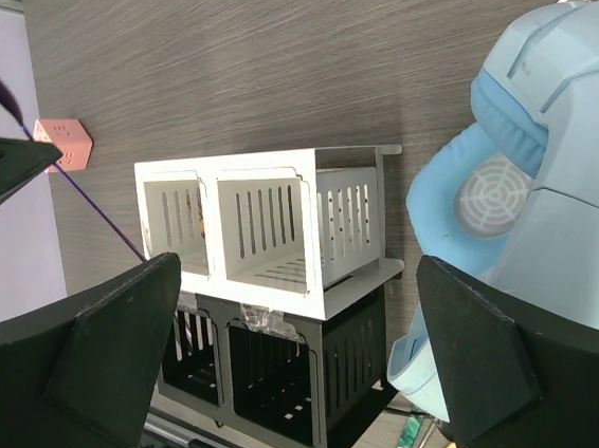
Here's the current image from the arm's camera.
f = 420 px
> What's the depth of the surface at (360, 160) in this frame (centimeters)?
36.7
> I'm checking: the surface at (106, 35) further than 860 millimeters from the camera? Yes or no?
No
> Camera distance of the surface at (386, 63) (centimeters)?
34.1
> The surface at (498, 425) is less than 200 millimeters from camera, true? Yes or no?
Yes
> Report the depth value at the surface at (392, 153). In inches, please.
13.7
